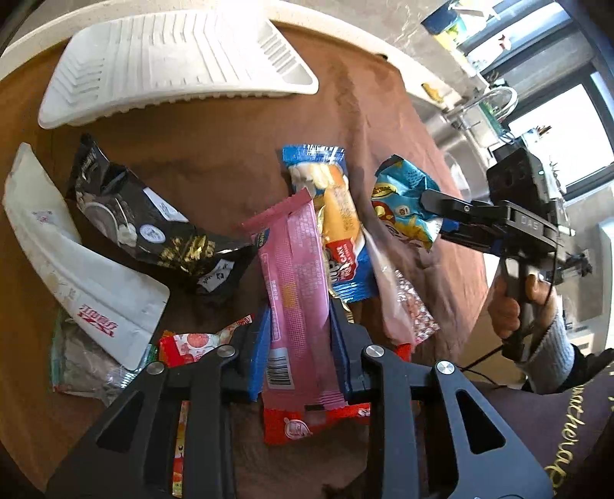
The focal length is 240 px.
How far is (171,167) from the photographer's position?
0.142 m

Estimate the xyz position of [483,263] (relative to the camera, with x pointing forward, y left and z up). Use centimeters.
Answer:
(37.9, -37.4, -3.7)

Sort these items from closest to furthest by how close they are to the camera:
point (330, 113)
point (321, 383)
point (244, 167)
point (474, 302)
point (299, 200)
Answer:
point (321, 383) < point (299, 200) < point (244, 167) < point (330, 113) < point (474, 302)

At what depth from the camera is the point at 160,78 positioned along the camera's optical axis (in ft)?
0.473

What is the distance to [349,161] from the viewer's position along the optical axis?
0.221 metres

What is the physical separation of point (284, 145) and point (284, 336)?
0.155 meters

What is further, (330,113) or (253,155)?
(330,113)

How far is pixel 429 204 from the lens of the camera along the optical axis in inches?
6.67

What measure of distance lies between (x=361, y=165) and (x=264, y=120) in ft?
0.346

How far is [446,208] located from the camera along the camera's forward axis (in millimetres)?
168

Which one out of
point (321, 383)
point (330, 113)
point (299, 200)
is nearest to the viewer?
point (321, 383)

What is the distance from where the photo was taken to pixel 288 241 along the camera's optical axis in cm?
11.2

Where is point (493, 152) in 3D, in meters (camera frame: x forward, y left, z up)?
(0.931, -1.091, 0.529)

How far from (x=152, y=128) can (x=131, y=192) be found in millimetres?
85

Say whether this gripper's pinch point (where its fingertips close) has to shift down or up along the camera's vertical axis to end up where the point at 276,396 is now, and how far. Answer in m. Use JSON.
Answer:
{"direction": "down", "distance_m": 0.039}

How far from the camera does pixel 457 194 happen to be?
364mm

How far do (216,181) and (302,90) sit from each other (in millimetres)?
146

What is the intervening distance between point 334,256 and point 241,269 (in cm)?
7.2

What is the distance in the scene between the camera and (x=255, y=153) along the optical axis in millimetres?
175

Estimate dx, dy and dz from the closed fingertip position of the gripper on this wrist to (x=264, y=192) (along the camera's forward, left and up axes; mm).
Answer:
(41, 27, 74)

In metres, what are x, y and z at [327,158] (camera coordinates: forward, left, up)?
(0.190, -0.022, 0.074)

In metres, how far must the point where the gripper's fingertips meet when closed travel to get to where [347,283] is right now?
0.056

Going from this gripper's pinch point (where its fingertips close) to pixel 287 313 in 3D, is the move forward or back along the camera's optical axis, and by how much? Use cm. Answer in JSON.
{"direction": "back", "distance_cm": 2.7}

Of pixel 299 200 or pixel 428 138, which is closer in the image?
pixel 299 200

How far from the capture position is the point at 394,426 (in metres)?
0.040

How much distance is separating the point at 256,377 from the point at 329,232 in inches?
4.72
